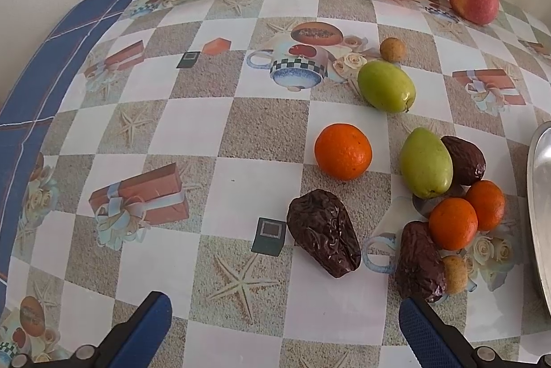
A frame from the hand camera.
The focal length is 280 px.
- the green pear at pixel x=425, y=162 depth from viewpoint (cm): 16
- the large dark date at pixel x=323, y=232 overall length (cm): 5
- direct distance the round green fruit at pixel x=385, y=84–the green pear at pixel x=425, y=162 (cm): 7
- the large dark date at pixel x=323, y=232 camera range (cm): 15
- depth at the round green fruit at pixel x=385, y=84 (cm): 18
